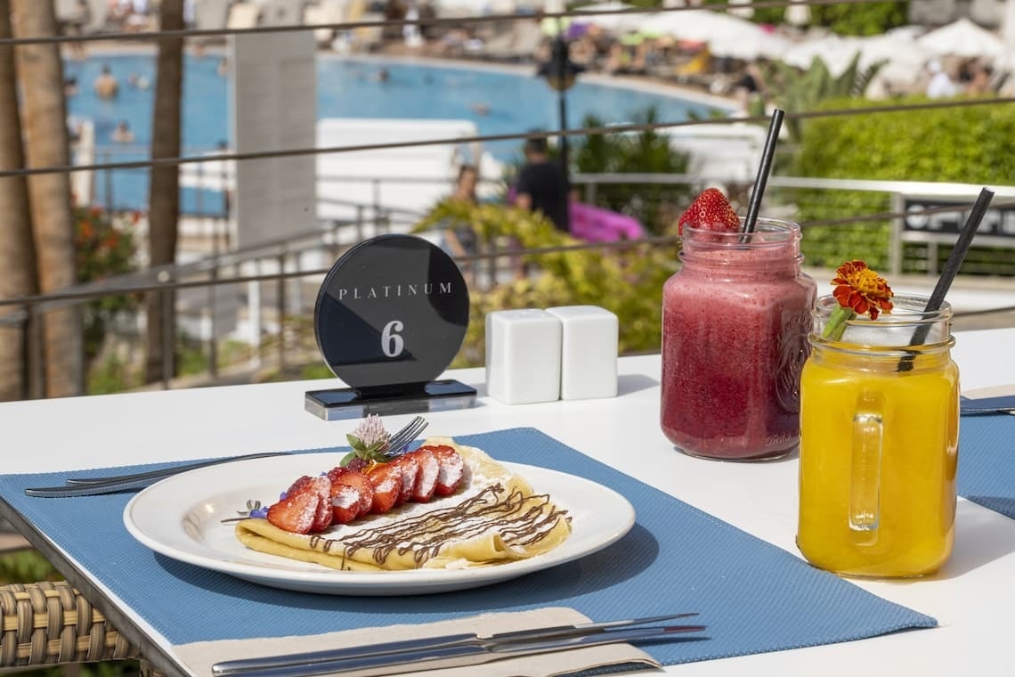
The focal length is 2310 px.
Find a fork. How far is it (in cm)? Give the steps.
Location: (161, 474)
Edge pixels: (24, 493), (426, 425)
Size in pixels = √((426 − 24)² + (493 − 425)²) = 408 px
Actual size ≈ 22.3 cm
Distance = focal length × actual size ÷ size in pixels = 2310 × 22.3 ÷ 408 = 126.3 cm
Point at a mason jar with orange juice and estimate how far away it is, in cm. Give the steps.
Location: (879, 436)
Edge pixels: (876, 575), (879, 281)
Size in pixels = √((879 − 876)² + (575 − 281)²) = 294 px
Actual size ≈ 14.2 cm
Distance = focal length × actual size ÷ size in pixels = 2310 × 14.2 ÷ 294 = 111.6 cm
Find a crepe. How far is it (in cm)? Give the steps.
Location: (432, 526)
Edge pixels: (248, 547), (563, 510)
Size in pixels = √((563 − 248)² + (547 − 510)²) = 317 px
Actual size ≈ 15.7 cm
Distance = focal length × actual size ÷ size in pixels = 2310 × 15.7 ÷ 317 = 114.4 cm
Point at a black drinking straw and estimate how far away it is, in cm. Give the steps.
Location: (949, 271)
Edge pixels: (903, 371), (987, 190)
Size in pixels = √((987 − 903)² + (371 − 190)²) = 200 px
Actual size ≈ 9.9 cm
Distance = focal length × actual size ÷ size in pixels = 2310 × 9.9 ÷ 200 = 114.3 cm
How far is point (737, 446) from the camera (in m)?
1.33
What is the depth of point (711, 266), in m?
1.32
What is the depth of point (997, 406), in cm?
144.1
